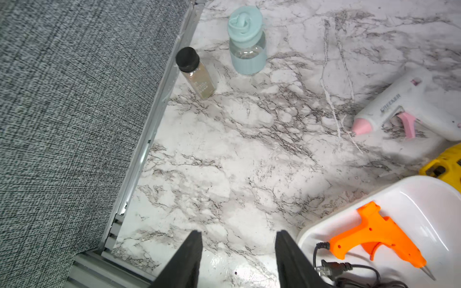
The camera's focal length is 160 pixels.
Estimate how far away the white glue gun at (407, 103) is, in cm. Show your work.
Real size ≈ 11.7 cm
Opposite edges: (406, 136), (410, 70)
Size in pixels = √((410 − 406)² + (136 − 70)²) = 66 px
Distance = focal length × real size ÷ size in pixels = 160 × 11.7 ÷ 66 = 28.4 cm
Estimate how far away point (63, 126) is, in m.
0.285
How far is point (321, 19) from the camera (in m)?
0.377
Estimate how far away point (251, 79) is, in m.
0.374
